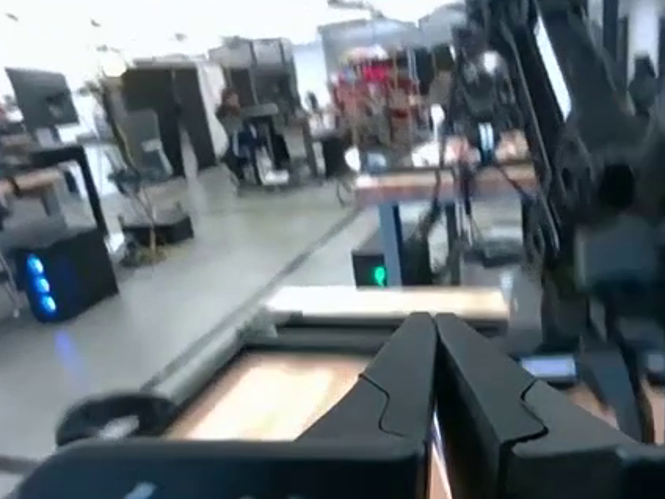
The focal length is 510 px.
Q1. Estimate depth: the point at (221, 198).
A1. Approx. 542.2 cm

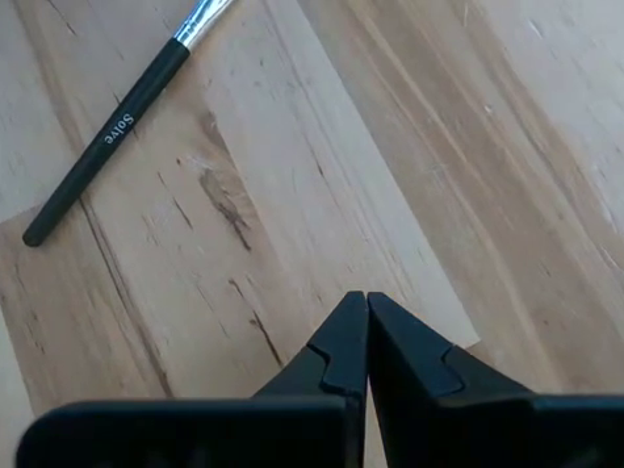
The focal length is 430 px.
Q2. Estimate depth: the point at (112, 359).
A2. Approx. 13.6 cm

